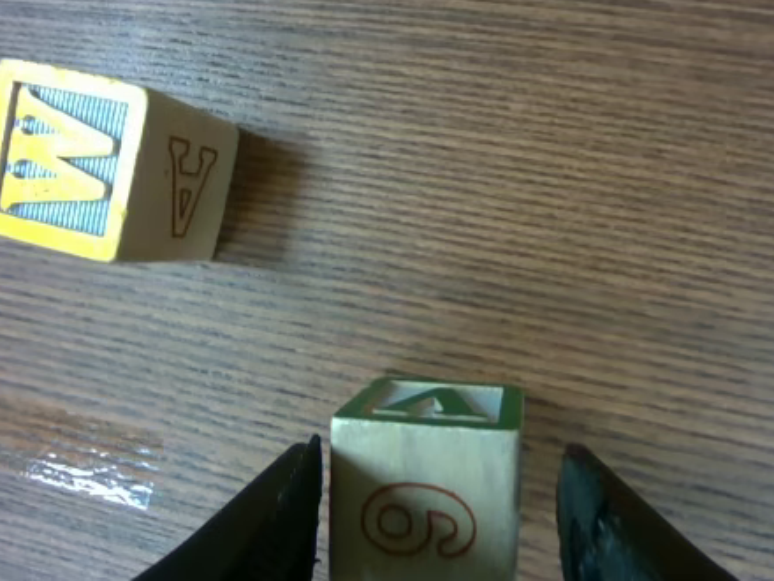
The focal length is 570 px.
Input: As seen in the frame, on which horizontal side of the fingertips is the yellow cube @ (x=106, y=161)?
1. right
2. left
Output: 2. left
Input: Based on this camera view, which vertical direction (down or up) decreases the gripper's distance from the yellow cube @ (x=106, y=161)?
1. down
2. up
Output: 2. up
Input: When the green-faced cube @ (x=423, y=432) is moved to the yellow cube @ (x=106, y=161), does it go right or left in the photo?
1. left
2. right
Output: 1. left
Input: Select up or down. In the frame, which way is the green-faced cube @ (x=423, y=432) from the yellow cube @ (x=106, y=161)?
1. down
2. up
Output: 1. down
